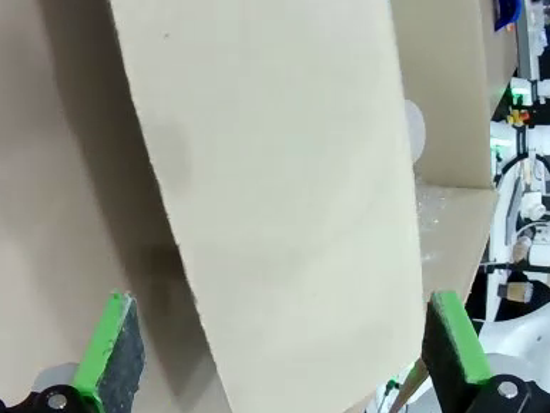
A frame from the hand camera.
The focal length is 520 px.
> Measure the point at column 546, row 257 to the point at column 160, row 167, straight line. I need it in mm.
approx. 4788 mm
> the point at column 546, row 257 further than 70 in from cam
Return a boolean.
true
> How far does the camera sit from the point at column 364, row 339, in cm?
approx. 26.7 cm
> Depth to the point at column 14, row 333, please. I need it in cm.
approx. 18.1 cm
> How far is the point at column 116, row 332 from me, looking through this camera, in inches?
approx. 4.9 in
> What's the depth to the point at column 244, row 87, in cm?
approx. 19.2 cm
